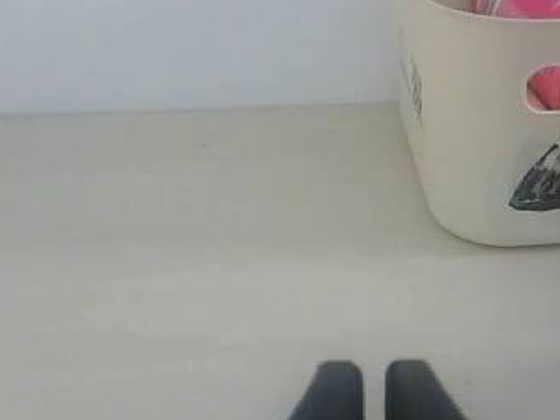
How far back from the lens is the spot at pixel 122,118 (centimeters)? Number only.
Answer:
70
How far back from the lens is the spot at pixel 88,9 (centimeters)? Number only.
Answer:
66
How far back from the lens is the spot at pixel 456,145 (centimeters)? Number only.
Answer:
46
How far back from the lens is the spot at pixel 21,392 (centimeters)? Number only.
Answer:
42
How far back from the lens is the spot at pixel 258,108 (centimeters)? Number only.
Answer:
70
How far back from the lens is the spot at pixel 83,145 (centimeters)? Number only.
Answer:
66
